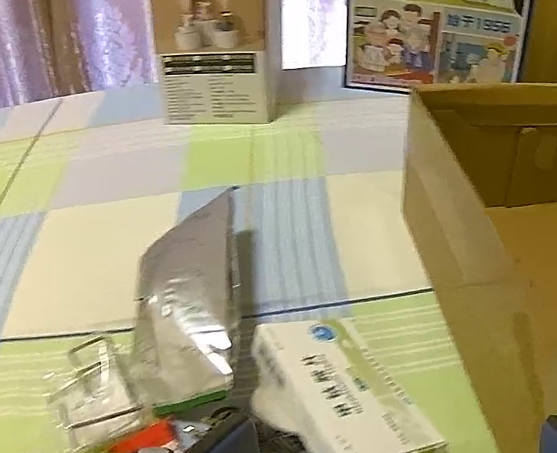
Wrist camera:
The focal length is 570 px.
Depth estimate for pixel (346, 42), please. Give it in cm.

Around 69.2 cm.

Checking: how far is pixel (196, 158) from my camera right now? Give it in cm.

Looks like 61.4 cm.

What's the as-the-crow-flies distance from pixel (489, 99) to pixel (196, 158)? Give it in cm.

It comes to 31.3 cm.

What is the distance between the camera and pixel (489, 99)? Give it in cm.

Depth: 44.0 cm.

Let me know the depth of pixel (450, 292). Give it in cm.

Close to 38.5 cm.

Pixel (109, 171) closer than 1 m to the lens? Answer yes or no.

Yes

